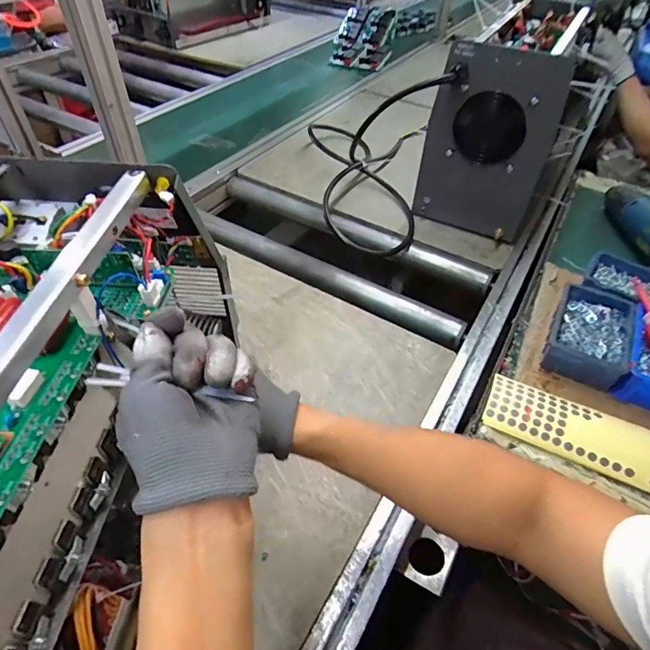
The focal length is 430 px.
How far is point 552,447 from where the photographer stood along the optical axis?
50.1 centimetres

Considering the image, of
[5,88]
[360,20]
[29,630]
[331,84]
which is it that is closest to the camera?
[29,630]

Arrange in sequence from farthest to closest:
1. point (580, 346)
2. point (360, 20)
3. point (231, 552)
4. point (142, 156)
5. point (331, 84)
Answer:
point (360, 20), point (331, 84), point (142, 156), point (580, 346), point (231, 552)

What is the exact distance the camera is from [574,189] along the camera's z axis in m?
0.931

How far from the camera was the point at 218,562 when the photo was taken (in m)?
0.225

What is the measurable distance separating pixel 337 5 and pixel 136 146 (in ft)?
6.825

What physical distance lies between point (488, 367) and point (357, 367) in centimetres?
18.8

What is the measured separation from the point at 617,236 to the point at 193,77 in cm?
126.0

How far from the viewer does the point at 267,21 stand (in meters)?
1.788

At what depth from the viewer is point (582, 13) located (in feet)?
2.692

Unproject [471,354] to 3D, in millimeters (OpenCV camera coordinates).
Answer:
(213, 43, 626)

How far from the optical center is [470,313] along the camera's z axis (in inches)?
32.09

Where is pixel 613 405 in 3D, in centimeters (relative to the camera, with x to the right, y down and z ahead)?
(36.7, 10.2, 54.9)

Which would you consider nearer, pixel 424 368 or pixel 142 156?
pixel 424 368

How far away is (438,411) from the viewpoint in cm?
55.9

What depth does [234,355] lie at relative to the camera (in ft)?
0.905

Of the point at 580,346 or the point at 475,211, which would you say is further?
the point at 475,211

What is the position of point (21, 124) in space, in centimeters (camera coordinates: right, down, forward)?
(-61.5, -40.6, 87.4)

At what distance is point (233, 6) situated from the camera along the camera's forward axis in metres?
1.845

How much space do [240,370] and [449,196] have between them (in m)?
0.647

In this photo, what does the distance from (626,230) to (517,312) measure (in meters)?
0.339

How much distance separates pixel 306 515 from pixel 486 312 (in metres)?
0.425

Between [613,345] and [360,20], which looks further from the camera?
[360,20]
